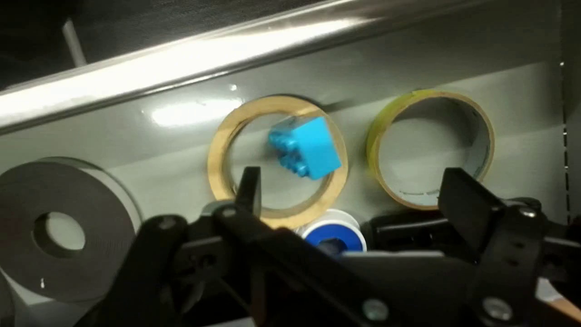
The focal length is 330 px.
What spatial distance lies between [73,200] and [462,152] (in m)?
0.288

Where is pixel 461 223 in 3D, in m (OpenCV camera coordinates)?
(0.072, 0.025, 0.143)

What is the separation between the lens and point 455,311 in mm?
76

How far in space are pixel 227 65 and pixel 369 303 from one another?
17.6 cm

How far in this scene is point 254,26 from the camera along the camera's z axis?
0.638 ft

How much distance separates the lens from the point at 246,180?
0.465 feet

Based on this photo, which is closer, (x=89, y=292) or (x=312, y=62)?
(x=312, y=62)

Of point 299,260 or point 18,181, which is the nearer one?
point 299,260

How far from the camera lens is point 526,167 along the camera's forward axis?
24.3cm

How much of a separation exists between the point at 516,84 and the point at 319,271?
0.744 ft

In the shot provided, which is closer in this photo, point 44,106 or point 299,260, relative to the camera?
point 299,260

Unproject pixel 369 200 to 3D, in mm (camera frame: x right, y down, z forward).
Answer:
(58, 26, 249)

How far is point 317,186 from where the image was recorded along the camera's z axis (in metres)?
0.245

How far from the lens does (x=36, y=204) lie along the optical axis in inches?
9.78

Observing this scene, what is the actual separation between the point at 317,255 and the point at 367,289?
1.7 cm

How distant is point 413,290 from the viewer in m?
0.083

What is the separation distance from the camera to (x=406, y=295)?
81mm
